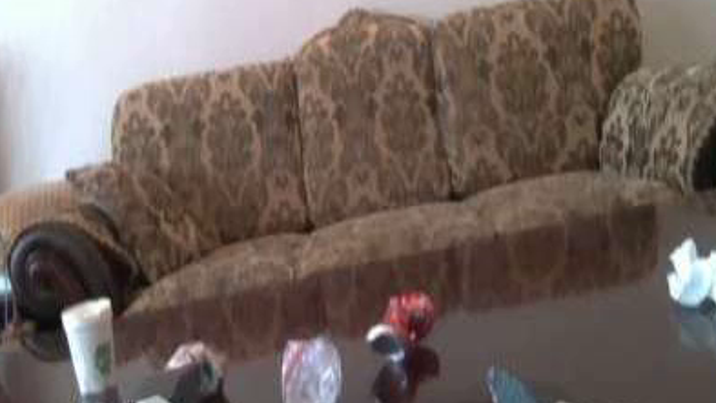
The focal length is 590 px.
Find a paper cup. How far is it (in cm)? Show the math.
Pixel: (86, 321)
Endpoints: (69, 349), (113, 347)
Span in pixels = √((113 − 69)² + (349 − 347)²) = 44 px
Actual span ≈ 6.1 cm
Depth = focal length × actual span / span in pixels = 590 × 6.1 / 44 = 81.8 cm
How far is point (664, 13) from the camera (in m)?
2.473
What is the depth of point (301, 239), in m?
2.087
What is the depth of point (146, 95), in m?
2.377
